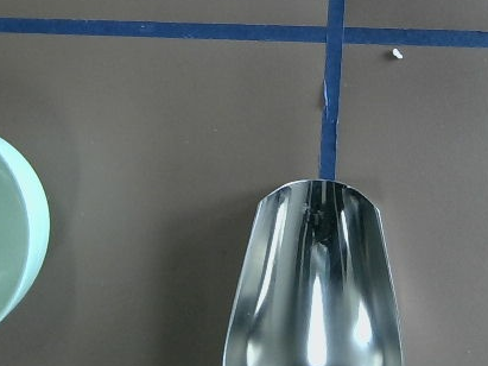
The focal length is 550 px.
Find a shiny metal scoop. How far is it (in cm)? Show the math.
Location: (312, 333)
Endpoints: (236, 294), (393, 294)
Size in the image = 393 − 236 = 157 px
True size ≈ 9.0 cm
Distance from the camera = focal length × true size / size in the image = 550 × 9.0 / 157 = 31.5 cm
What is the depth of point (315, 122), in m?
0.339
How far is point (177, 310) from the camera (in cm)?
34.6
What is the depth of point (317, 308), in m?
0.311
